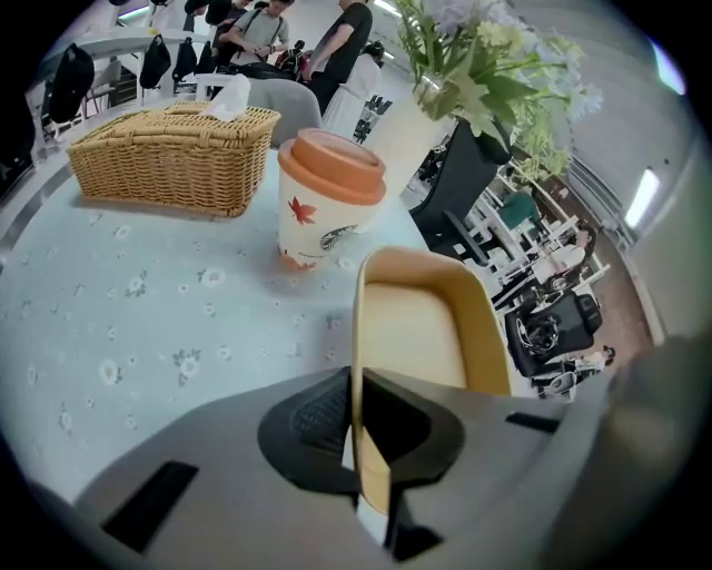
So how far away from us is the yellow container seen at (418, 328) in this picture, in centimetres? approx. 15 centimetres
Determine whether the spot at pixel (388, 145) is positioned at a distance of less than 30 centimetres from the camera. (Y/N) Y
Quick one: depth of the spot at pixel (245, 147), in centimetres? approx. 12 centimetres
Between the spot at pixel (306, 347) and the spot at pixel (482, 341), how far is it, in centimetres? approx. 17 centimetres
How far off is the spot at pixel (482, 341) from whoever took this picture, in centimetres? approx. 14 centimetres
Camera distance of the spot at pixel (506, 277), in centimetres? approx. 252 centimetres
